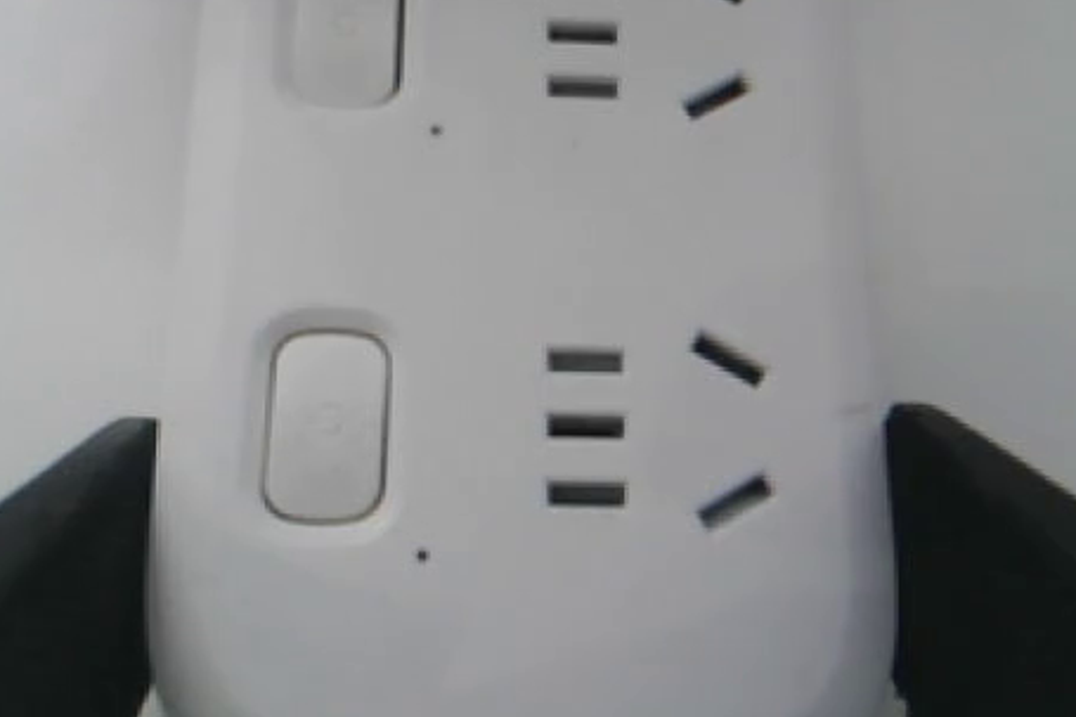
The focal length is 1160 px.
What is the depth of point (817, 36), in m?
0.11
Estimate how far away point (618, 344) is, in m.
0.10
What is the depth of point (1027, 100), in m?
0.15
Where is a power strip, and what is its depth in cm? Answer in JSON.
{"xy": [523, 517], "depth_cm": 9.8}
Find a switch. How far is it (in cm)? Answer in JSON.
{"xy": [322, 464], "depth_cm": 10.0}
